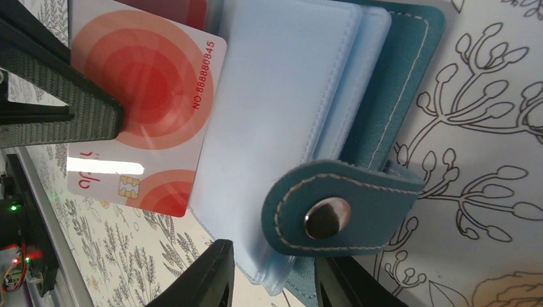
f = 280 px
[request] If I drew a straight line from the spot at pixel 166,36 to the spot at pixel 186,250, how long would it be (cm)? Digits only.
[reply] 11.1
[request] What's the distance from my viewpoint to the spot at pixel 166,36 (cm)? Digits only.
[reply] 10.1
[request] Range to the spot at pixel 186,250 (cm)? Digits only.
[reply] 15.4
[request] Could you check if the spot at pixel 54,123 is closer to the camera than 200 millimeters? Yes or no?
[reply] Yes.
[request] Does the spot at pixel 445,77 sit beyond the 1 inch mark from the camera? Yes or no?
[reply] Yes.
